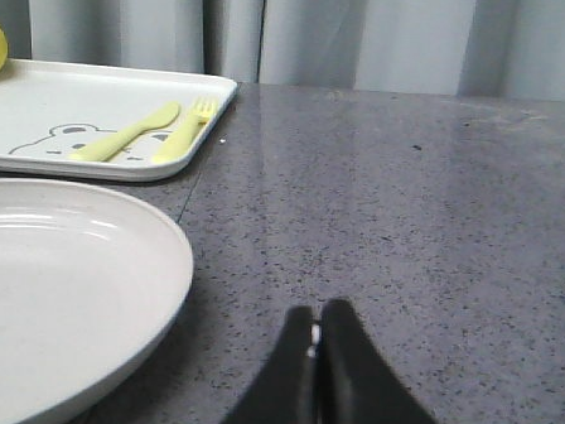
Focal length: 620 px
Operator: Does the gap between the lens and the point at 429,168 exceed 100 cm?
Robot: No.
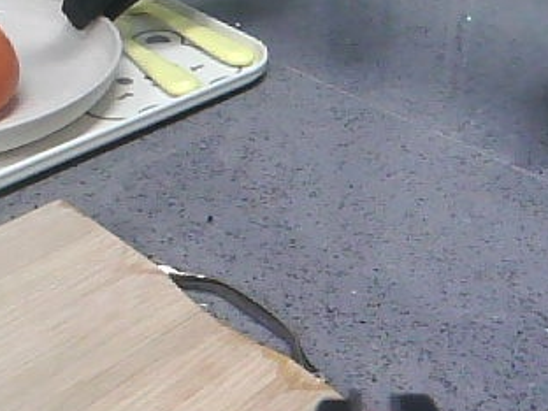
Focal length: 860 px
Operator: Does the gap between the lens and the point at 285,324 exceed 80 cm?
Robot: No.
